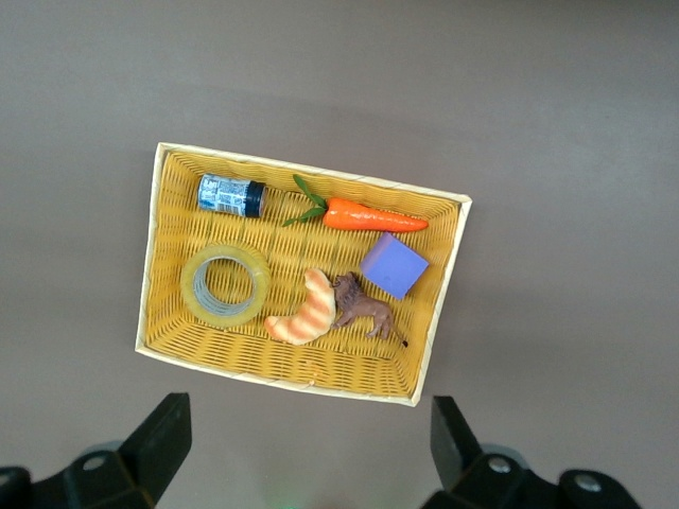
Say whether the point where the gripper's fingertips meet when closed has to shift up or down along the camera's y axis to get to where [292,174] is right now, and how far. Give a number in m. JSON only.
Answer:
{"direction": "up", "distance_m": 0.161}

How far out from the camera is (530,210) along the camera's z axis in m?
0.577

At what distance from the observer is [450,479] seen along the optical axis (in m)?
0.119

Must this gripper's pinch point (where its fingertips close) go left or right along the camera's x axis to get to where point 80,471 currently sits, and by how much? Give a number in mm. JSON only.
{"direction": "left", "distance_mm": 54}

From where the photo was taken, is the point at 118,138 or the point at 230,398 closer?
the point at 118,138

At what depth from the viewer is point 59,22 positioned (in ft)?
1.713

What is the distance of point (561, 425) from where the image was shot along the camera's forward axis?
0.637 metres

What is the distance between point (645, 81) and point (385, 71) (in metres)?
0.353

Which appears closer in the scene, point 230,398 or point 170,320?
point 170,320

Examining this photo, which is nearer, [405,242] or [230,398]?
[405,242]

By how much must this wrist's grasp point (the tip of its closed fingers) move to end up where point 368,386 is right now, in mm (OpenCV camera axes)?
(47, 119, 399)

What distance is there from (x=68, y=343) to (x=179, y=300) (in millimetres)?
184

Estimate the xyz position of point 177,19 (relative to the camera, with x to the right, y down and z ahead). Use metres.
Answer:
(-0.212, -0.305, 0.524)

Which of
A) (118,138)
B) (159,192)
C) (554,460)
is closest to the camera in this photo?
(159,192)

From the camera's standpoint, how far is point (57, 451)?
0.630 metres

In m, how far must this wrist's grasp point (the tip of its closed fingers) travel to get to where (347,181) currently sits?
0.370

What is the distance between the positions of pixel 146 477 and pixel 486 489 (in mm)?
92

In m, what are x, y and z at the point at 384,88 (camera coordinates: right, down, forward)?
(0.056, -0.223, 0.544)

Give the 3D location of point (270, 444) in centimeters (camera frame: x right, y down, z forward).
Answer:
(-11.2, 29.4, 63.5)

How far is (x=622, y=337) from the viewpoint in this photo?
0.614 m

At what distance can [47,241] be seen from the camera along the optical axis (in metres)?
0.572

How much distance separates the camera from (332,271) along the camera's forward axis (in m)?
0.584

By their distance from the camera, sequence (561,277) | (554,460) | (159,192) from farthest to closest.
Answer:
(554,460)
(561,277)
(159,192)

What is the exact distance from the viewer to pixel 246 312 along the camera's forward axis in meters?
0.541

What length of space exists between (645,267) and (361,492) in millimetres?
553

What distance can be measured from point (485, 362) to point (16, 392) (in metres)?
0.706

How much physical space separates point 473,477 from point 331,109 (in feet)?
1.690
